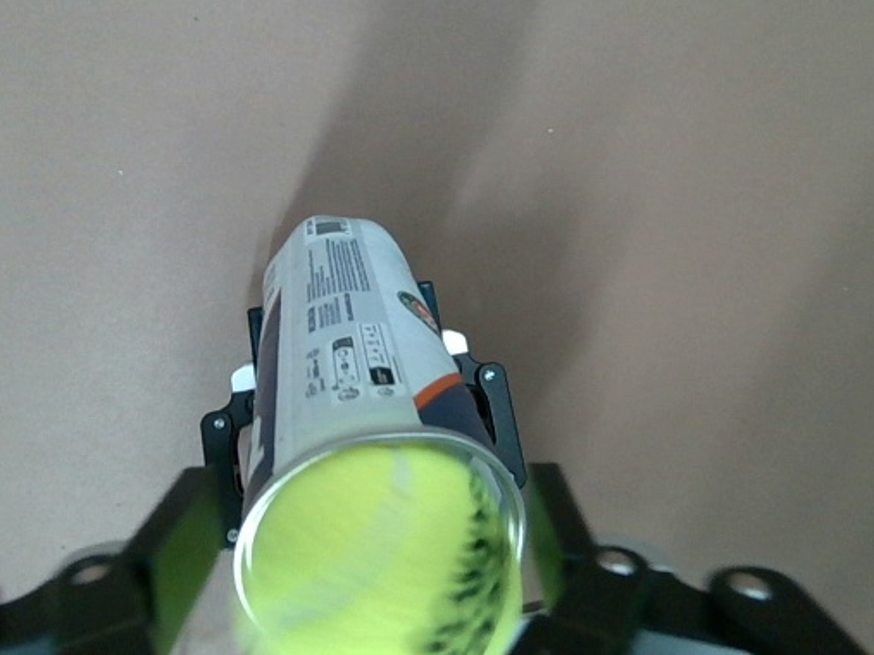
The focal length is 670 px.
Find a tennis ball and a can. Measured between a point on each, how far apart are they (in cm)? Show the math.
Tennis ball: at (380, 552), depth ≈ 14.8 cm
Can: at (355, 369), depth ≈ 17.7 cm
Offset in the image plane ≈ 3.6 cm
Depth offset = 17.7 − 14.8 = 2.9 cm
Distance = √(offset in the image plane² + depth offset²) = √(3.6² + 2.9²) = 4.6 cm
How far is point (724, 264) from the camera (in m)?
0.417
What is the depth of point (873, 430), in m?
0.482
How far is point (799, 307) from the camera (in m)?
0.439
